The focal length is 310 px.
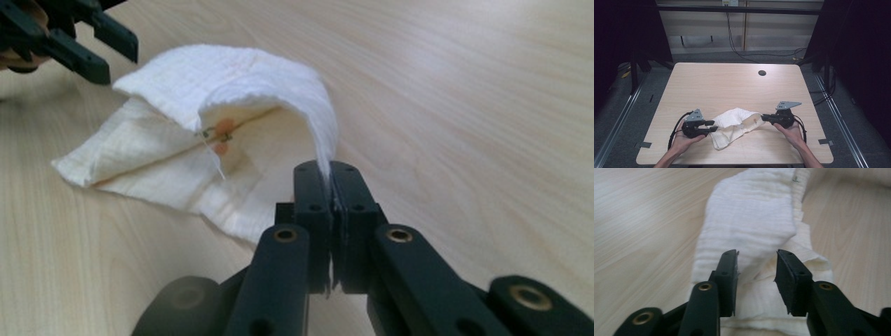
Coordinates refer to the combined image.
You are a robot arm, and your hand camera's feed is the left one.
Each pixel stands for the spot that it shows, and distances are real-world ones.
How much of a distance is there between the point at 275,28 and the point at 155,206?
22.1 centimetres

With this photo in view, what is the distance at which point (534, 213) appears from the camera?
0.502 feet

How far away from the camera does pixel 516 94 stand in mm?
204

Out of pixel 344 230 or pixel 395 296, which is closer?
pixel 395 296

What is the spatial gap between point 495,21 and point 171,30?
0.34 metres

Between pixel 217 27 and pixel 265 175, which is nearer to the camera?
pixel 265 175

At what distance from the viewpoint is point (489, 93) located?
0.687 ft

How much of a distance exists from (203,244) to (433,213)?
12.9cm

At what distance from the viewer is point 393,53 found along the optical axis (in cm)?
25.7

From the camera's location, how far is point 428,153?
187 millimetres

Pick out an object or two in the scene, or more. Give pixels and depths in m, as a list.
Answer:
- small orange stain (224, 128): 0.205 m

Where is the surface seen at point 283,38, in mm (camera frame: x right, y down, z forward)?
(-13, -130, 305)

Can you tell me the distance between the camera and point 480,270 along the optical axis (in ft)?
0.46

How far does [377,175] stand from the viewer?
0.18 metres

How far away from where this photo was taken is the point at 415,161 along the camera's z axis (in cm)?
18.5

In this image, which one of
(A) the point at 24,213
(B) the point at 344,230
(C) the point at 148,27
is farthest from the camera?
(C) the point at 148,27

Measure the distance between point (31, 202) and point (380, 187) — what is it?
25.2cm

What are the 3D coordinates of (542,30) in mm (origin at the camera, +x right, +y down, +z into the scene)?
(196, -110, 241)
